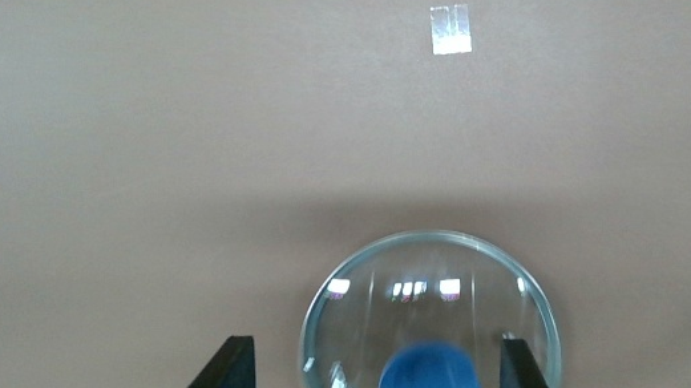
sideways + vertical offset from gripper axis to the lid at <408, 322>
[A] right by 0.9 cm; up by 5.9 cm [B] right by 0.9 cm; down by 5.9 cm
B

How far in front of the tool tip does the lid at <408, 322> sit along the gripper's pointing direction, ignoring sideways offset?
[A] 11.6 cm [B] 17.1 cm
B

